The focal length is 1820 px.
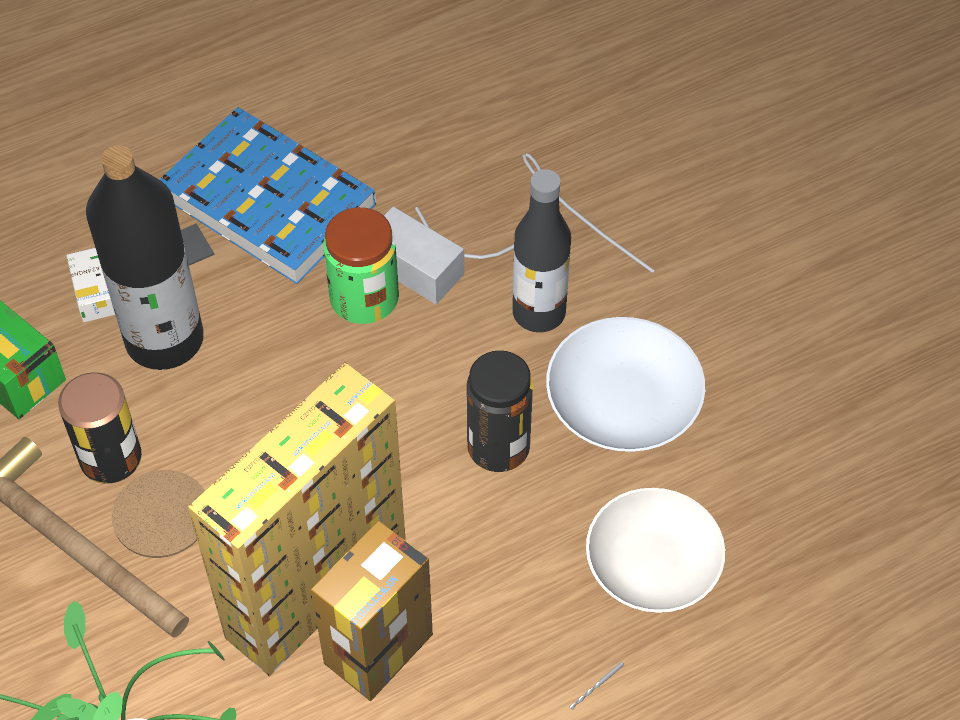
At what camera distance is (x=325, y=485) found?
162.7 centimetres

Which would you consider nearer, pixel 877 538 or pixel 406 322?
pixel 877 538

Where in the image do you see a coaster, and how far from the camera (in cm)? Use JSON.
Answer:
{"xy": [156, 513], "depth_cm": 188.5}

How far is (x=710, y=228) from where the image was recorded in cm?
209.2

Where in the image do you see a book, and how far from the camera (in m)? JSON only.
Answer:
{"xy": [264, 192], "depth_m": 2.085}

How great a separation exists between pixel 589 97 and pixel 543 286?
36.0 cm

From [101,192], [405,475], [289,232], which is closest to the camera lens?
[101,192]

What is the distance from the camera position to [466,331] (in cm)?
201.4

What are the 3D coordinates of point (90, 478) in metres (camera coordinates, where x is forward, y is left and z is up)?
(1.905, 0.409, -0.124)

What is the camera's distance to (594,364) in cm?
198.3

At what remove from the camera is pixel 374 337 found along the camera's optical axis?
200.9 cm

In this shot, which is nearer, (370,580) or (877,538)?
(370,580)

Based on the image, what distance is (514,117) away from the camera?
2.18 metres

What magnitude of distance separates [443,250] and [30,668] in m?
0.63

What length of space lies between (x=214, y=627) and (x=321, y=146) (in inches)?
24.67

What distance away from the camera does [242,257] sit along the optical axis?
206.9 cm

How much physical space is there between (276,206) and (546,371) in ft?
1.21

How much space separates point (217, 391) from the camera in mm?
1971

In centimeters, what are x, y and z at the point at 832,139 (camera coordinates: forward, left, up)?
(216.4, -42.0, 26.3)
